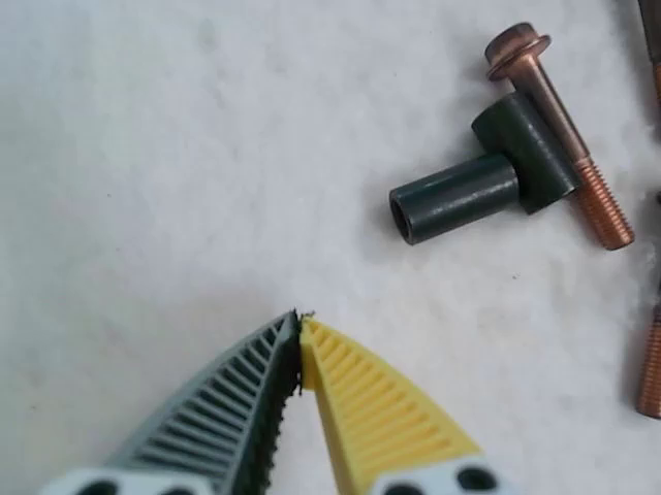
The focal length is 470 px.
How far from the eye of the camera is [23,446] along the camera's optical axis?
157 millimetres

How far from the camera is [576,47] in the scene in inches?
6.70

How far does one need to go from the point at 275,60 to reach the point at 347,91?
0.03 m

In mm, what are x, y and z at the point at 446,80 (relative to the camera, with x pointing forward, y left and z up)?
(170, -42, 62)

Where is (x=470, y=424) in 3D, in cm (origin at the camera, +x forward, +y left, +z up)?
(15.3, -4.5, -5.7)

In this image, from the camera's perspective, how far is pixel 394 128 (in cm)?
16.8

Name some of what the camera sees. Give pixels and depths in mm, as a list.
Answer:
- bolt [521, 57]: 156 mm
- sleeve [527, 150]: 149 mm

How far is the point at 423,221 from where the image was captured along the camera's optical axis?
147 millimetres

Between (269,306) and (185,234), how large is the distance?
1.55 inches

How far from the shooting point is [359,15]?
0.18 m

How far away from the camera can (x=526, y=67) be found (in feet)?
0.52

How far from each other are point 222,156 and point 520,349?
0.401ft

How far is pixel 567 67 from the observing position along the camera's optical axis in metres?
0.17

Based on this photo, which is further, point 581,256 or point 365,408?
point 581,256

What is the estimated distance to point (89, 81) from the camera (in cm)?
17.6

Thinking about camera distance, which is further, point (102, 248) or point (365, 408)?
point (102, 248)

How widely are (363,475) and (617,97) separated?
6.31 inches
